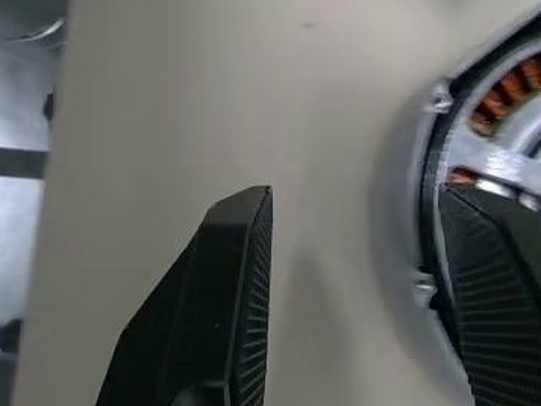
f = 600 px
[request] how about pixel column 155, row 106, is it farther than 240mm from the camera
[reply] no
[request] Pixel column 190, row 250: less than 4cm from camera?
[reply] no
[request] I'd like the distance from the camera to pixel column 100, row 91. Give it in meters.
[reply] I'd say 0.129m.
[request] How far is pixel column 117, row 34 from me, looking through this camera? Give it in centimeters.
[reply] Maybe 12.9cm.
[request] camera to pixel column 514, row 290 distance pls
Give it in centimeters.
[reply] It's 7.1cm away.
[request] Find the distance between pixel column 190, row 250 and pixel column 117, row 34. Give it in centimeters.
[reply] Best guess: 7.1cm.
